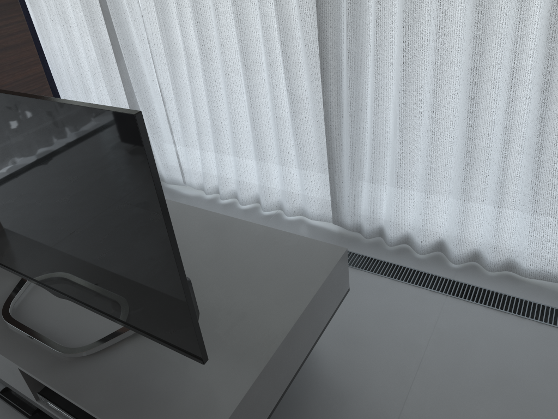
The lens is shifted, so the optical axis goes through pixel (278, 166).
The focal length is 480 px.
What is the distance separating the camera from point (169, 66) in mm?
2666

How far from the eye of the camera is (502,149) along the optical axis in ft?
6.31

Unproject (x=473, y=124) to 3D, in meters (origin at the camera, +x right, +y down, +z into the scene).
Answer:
(0.77, -0.17, 1.91)

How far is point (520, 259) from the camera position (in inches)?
83.8

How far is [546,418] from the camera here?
1612 mm

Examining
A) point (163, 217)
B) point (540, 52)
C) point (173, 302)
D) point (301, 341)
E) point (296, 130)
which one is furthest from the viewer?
point (296, 130)

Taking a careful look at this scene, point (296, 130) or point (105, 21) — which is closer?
point (296, 130)

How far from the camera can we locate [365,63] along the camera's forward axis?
2.09 metres

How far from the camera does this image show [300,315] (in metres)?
1.47

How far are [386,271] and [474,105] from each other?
901 mm

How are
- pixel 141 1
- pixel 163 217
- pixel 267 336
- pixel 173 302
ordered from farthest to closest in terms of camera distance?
pixel 141 1
pixel 267 336
pixel 173 302
pixel 163 217

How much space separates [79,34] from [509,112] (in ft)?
8.17

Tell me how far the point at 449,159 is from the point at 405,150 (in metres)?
0.19

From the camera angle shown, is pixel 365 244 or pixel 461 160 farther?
pixel 365 244

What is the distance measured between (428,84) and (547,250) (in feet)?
2.86

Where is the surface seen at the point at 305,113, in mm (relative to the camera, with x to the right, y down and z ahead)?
(135, -264, 2410)

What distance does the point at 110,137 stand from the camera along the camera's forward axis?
38.8 inches

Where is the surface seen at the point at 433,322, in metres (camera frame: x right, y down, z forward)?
(0.65, 0.65, 2.02)

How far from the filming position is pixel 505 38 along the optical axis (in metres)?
1.77

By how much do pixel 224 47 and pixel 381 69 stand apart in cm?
85

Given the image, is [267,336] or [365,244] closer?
[267,336]

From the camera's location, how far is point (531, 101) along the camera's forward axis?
1.81m

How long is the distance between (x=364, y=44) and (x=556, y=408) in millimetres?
1519
